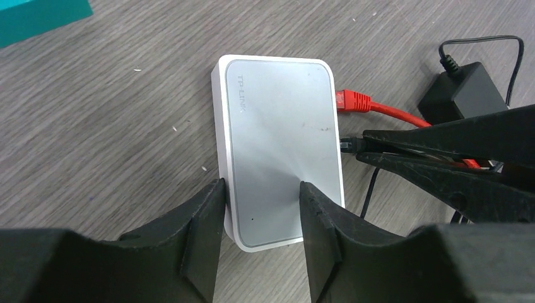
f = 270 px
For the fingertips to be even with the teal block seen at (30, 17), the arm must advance 3.6 cm.
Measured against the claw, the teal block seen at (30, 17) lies left.
